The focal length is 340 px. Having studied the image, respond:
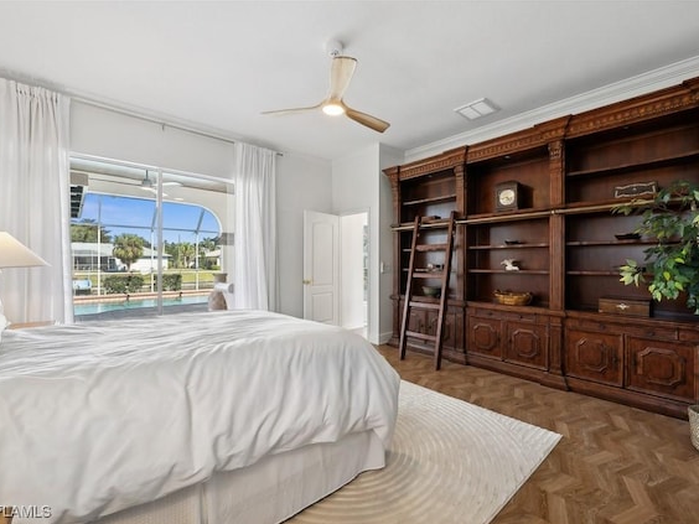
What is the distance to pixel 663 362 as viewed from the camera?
267 cm

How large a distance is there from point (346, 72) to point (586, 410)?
3282 mm

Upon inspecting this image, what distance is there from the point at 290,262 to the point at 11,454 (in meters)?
4.26

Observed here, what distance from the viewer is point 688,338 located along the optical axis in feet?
8.39

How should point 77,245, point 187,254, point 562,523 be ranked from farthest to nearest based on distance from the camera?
point 187,254 → point 77,245 → point 562,523

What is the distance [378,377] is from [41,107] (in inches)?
157

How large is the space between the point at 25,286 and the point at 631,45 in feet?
18.2

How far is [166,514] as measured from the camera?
1.34 m

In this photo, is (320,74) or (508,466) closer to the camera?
(508,466)

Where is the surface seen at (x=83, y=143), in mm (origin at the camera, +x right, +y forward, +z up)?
(-2749, 3644, 1235)

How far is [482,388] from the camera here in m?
3.30

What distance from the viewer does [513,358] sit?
12.0 ft

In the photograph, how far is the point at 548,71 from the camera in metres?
2.99

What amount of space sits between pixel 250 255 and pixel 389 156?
2.52 m

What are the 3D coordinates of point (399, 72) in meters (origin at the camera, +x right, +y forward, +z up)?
(0.46, 3.05, 1.71)

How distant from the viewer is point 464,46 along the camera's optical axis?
8.70 ft

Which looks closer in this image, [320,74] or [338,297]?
[320,74]

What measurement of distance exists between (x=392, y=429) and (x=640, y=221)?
3.12m

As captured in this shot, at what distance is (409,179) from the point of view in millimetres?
4859

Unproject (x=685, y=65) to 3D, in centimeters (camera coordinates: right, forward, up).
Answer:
(290, 282, 170)

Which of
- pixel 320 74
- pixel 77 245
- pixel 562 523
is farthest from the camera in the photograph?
pixel 77 245

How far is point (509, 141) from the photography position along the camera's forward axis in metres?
3.73

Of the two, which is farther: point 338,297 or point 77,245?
point 338,297
